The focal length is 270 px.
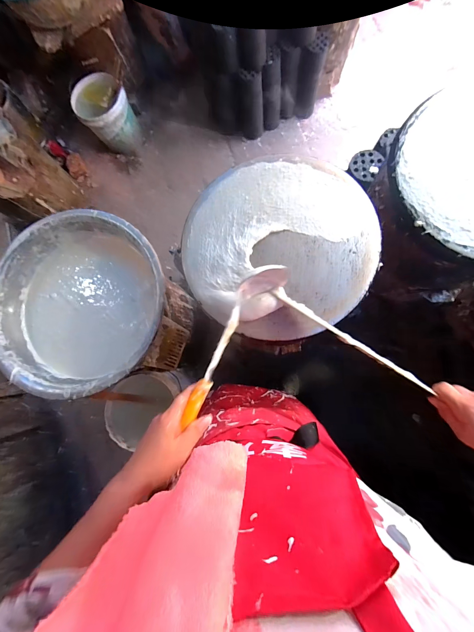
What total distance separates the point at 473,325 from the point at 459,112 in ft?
1.78

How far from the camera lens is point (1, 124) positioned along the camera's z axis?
1163mm

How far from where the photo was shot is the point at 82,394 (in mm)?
691

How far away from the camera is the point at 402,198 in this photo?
1.685 feet

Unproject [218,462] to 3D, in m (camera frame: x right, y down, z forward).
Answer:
(-0.015, 0.125, 0.235)

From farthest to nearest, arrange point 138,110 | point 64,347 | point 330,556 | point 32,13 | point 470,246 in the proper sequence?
point 138,110 > point 32,13 > point 64,347 > point 470,246 > point 330,556

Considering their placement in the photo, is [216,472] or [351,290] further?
[351,290]

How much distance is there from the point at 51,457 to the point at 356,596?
1616 millimetres

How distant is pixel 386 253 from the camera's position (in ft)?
2.08

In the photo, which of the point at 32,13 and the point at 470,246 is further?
the point at 32,13

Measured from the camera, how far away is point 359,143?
137.4 centimetres

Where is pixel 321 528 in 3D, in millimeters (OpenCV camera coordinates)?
(66, 166, 214)

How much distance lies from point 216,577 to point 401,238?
0.62 meters

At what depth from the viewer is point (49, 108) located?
170.1cm

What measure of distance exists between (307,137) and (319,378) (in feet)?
4.10

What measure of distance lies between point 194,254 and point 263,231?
146mm

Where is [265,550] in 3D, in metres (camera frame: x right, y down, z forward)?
(0.021, 0.170, 0.199)

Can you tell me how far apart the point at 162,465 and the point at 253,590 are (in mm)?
189

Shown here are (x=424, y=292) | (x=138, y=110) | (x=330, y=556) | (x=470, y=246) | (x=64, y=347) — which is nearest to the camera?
(x=330, y=556)

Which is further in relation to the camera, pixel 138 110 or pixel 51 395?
pixel 138 110

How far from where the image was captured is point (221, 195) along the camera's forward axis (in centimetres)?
56.3

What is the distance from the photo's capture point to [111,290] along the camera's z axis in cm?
81.5

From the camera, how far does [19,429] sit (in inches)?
50.77
